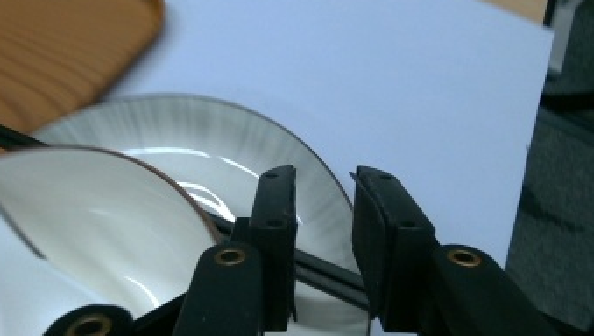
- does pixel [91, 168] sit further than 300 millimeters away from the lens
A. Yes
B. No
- B
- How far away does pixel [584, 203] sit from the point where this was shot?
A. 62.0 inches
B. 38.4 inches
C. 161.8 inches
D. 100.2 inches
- B
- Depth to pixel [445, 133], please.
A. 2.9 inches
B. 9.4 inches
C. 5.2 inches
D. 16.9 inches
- B
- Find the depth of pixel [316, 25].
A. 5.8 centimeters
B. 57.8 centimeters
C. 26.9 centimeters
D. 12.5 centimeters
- C
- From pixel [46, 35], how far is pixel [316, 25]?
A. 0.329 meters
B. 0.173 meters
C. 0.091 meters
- B
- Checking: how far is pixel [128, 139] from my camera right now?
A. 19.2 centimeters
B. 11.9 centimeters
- A
